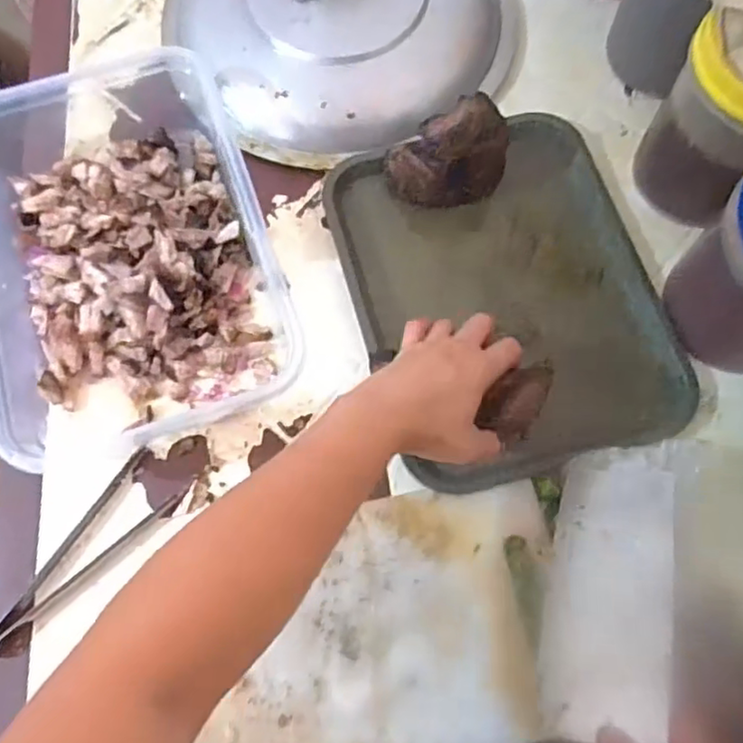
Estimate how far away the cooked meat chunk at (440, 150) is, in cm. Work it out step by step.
Endpoints: (386, 153), (506, 153)
Real size ≈ 11.1 cm
Size in pixels = 506 - 386 = 120 px
Focal length ≈ 640 px
Depth = focal length × real size / size in pixels = 640 × 11.1 / 120 = 59.2 cm
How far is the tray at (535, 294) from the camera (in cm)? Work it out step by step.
Endpoints: (511, 115), (614, 447)
Real size ≈ 31.3 cm
Size in pixels = √((614 - 511)² + (447 - 115)²) = 348 px
Depth = focal length × real size / size in pixels = 640 × 31.3 / 348 = 57.6 cm
